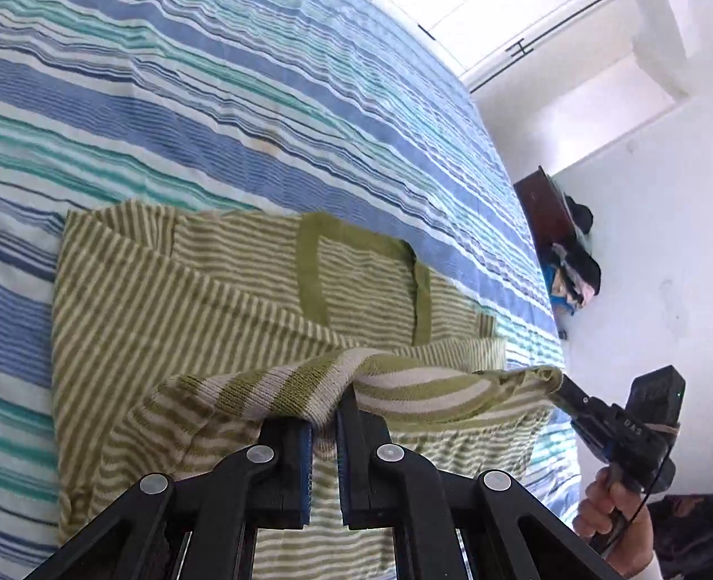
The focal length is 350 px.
Q1. What's the z-distance of the spot at (219, 428) from the camera in cm?
A1. 15.5

Q2. Point to the dark wooden cabinet, then give the depth in cm.
A2. (546, 212), 167.6 centimetres

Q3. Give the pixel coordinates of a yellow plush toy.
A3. No yellow plush toy in this image

Q4. At which pixel can you see the blue striped bedsheet, and how far away, in cm?
A4. (101, 94), 20.0 centimetres

